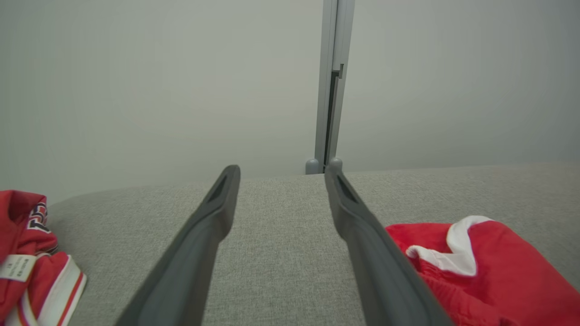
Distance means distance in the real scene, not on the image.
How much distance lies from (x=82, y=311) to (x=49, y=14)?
59.6cm

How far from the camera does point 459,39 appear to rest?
51.9 cm

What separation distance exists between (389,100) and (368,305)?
1.988 feet

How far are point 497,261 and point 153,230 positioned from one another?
0.34m

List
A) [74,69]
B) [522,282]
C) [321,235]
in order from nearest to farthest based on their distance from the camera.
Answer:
[522,282] < [321,235] < [74,69]

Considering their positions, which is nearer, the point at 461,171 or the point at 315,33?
the point at 461,171

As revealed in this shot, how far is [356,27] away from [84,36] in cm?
59.4

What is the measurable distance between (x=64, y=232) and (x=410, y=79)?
2.358 ft

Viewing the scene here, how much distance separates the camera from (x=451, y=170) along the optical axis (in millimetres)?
391

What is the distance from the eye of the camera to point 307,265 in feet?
0.69

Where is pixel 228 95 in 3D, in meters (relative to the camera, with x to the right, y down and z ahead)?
(-0.149, -0.152, 0.542)

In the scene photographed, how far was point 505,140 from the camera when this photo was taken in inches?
26.02

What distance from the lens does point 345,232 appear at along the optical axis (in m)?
0.08

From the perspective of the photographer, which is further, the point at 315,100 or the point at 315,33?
the point at 315,100

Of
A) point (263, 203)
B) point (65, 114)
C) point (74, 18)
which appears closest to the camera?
point (263, 203)

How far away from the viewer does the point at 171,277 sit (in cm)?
5.5

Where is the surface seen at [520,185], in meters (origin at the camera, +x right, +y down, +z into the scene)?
(0.355, 0.042, 0.327)

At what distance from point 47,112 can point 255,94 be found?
0.52 metres

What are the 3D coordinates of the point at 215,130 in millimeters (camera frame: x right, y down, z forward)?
(-193, -72, 581)

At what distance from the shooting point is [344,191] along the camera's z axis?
0.295 ft

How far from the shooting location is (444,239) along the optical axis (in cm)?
19.0

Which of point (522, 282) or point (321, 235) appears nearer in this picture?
point (522, 282)

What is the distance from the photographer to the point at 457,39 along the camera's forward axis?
0.52 m
